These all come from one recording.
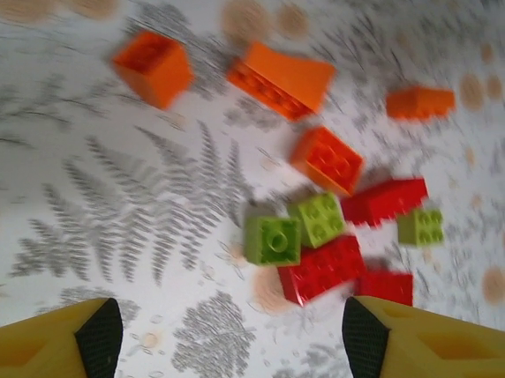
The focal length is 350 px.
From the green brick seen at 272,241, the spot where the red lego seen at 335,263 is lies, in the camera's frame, 5 cm to the right, 2 cm down and 2 cm forward.
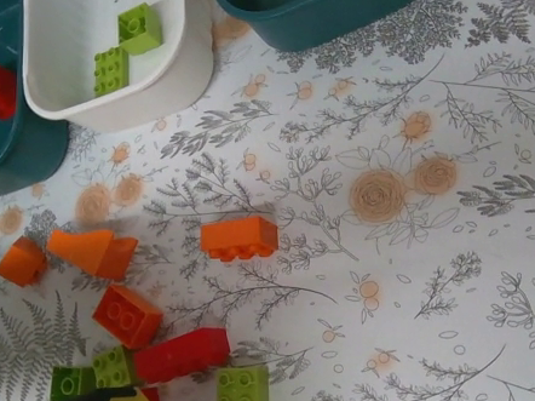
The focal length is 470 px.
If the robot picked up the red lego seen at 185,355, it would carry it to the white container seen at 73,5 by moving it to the left in the frame.
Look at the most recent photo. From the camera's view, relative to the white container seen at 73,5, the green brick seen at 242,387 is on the right.
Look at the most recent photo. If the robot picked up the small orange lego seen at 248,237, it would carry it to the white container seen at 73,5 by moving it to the left in the frame.
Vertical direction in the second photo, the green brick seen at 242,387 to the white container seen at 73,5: up.
